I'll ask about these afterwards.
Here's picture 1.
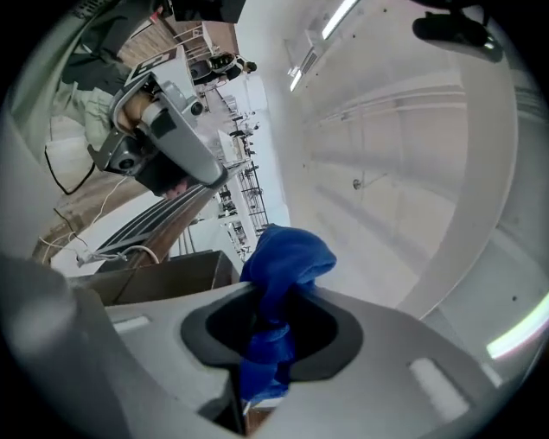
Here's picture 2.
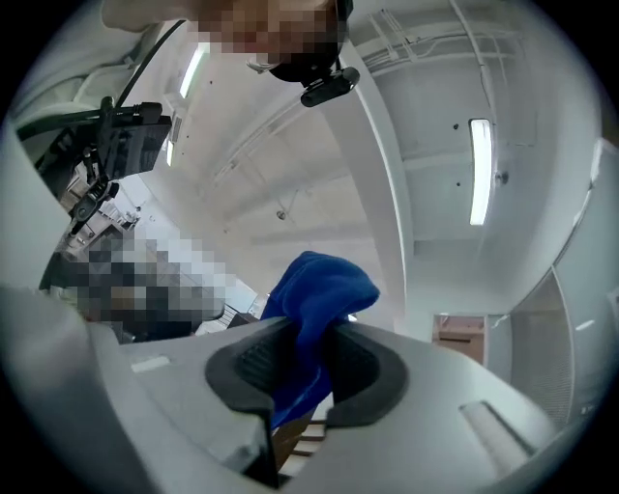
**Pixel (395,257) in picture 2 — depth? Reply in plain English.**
In camera coordinates, pixel (395,257) in picture 2 has a depth of 1.12m.

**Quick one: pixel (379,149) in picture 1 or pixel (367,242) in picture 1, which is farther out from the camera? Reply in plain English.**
Given pixel (367,242) in picture 1 and pixel (379,149) in picture 1, the farther one from the lens is pixel (367,242) in picture 1.

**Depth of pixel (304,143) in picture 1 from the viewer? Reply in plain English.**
In camera coordinates, pixel (304,143) in picture 1 has a depth of 4.62m.

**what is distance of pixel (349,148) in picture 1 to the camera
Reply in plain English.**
The camera sees pixel (349,148) in picture 1 at a depth of 2.64m.

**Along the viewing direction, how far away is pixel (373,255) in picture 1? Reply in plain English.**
Looking through the camera, pixel (373,255) in picture 1 is about 2.67m away.

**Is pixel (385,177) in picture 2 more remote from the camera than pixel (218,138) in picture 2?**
No.

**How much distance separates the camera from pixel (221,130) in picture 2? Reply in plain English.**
The distance from the camera to pixel (221,130) in picture 2 is 2.27m.

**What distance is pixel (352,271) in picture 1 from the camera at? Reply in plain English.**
Pixel (352,271) in picture 1 is at a depth of 3.63m.

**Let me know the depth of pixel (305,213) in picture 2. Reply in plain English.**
The estimated depth of pixel (305,213) in picture 2 from the camera is 3.26m.

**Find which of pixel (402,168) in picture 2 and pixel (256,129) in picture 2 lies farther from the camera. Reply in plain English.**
Looking at pixel (402,168) in picture 2 and pixel (256,129) in picture 2, the one further back is pixel (256,129) in picture 2.

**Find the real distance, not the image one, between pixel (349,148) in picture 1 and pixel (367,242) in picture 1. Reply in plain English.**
A string stretched from pixel (349,148) in picture 1 to pixel (367,242) in picture 1 would measure 2.36m.

